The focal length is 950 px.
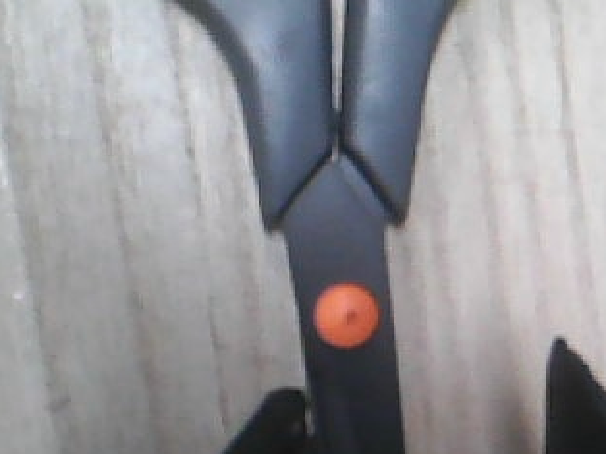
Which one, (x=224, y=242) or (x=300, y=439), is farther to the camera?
(x=224, y=242)

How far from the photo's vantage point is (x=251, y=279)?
151 millimetres

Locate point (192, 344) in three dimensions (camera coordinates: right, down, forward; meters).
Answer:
(-0.017, 0.018, 0.149)

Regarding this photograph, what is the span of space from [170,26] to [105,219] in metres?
0.031

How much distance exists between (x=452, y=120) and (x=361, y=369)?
43 mm

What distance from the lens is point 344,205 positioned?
14.5cm

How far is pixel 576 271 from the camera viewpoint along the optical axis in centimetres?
16.0

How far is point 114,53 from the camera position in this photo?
0.146m

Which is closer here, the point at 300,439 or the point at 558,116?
the point at 300,439

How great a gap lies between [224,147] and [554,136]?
0.056 m

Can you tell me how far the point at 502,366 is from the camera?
0.158m

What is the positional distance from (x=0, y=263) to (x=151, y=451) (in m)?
0.035

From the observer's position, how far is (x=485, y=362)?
15.8 centimetres

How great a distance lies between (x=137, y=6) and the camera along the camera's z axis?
0.147 metres

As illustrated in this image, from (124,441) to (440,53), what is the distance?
7.8 cm

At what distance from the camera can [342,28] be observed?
5.88 inches

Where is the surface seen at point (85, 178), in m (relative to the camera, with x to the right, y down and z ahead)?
(-0.032, -0.007, 0.146)

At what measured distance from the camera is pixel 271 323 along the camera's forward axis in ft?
0.497

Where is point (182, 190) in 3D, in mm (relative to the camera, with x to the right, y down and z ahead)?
(-18, -6, 149)

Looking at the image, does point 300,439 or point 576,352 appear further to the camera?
point 576,352

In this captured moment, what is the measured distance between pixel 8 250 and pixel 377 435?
2.41 inches
